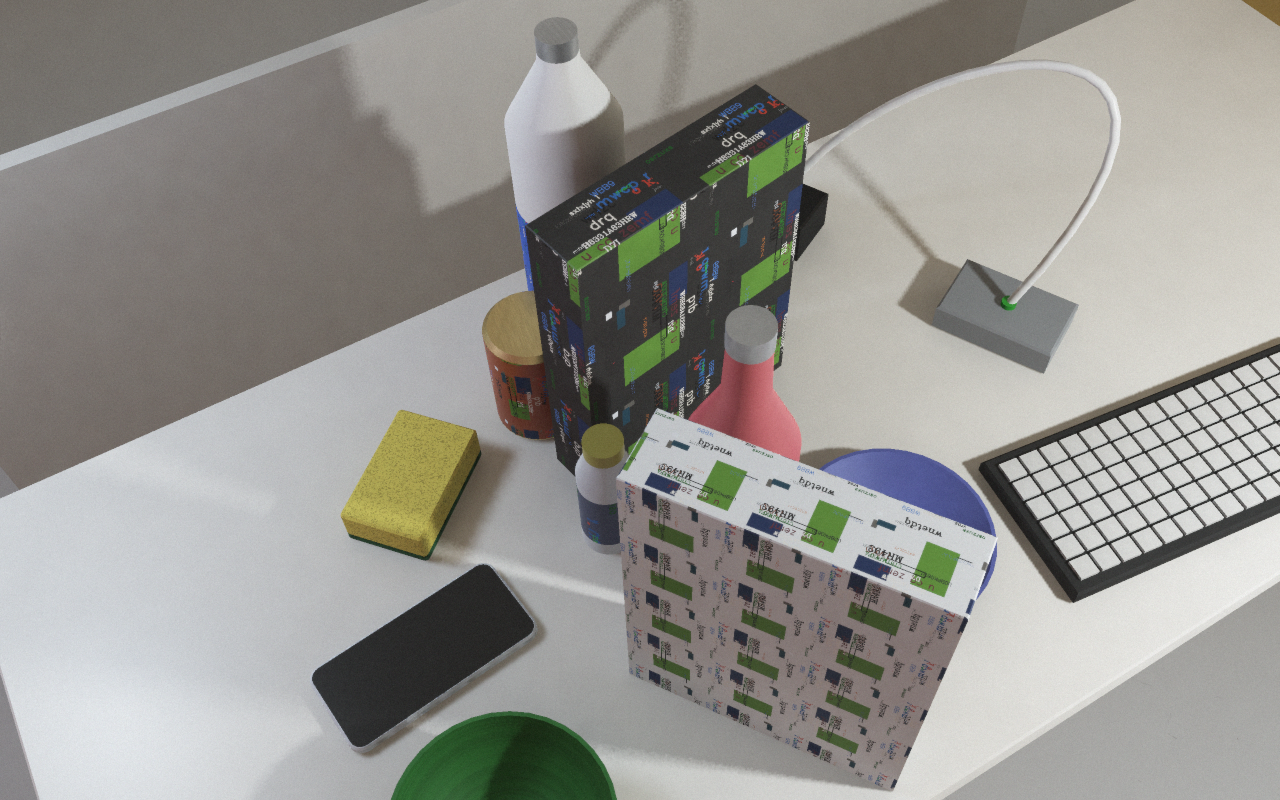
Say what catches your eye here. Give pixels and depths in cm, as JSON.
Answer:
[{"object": "sponge", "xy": [412, 485], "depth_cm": 95.4}, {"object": "bottle", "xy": [600, 486], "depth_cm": 87.8}]

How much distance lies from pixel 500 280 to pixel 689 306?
0.959 feet

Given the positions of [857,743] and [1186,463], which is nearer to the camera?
[857,743]

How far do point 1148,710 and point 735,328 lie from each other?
1082 mm

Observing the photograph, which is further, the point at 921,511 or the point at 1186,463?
the point at 1186,463

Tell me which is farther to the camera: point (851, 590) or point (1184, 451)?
point (1184, 451)

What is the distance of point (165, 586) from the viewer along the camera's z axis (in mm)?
945

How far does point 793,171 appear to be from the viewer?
863mm

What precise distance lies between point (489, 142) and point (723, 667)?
729mm

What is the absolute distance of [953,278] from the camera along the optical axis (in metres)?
1.112

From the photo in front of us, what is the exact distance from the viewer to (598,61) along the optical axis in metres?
1.332

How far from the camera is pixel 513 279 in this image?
1.123 meters

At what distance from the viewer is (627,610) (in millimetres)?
809

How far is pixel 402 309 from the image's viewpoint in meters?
1.450

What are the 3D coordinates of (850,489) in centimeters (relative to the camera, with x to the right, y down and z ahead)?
(11.5, 4.9, 67.1)

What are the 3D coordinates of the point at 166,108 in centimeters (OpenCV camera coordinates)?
(-42.6, -26.2, 110.4)

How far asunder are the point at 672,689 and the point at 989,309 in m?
0.435

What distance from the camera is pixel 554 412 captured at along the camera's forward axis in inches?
37.19
